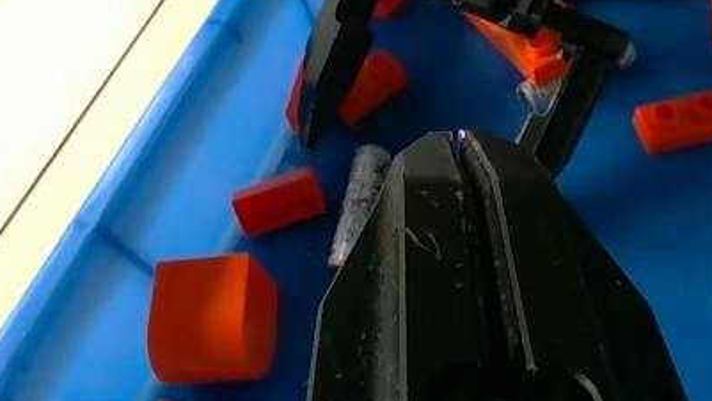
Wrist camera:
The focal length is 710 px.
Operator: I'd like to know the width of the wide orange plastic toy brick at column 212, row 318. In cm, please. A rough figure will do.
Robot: 4cm
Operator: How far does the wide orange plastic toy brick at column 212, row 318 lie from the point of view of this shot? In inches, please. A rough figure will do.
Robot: 8in
